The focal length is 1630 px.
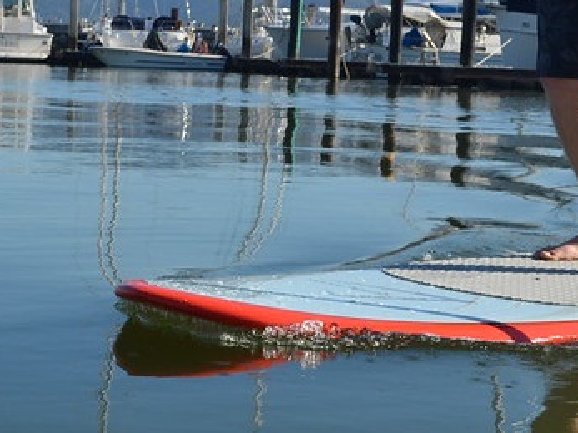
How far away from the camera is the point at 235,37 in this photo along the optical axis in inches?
2230

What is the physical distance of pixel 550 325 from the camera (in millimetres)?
4297

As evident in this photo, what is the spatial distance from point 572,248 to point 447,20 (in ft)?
143

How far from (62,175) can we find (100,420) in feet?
19.7

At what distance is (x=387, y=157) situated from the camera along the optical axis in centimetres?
1164

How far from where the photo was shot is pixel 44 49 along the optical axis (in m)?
51.1

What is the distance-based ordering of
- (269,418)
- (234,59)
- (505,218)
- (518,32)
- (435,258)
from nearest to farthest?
1. (269,418)
2. (435,258)
3. (505,218)
4. (518,32)
5. (234,59)

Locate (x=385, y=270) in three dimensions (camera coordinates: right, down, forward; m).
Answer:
(0.29, 0.16, 4.93)

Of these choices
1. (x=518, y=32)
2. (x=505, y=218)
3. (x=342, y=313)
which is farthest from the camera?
(x=518, y=32)

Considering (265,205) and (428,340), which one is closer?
(428,340)

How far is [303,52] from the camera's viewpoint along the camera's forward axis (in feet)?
169

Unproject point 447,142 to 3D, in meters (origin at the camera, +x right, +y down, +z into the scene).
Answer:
(1.36, -0.64, 14.22)

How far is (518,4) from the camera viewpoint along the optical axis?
128ft

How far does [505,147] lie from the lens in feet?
45.5

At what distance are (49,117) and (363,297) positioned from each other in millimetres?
12480

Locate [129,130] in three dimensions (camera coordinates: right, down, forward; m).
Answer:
(-1.42, -0.76, 14.41)

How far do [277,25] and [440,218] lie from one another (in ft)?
144

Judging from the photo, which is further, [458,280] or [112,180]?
[112,180]

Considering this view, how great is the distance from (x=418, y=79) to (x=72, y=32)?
2297 centimetres

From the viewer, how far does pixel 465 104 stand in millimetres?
25757

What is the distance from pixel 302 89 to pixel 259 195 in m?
22.9

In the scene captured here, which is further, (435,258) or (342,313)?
(435,258)

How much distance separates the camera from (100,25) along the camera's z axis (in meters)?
56.9
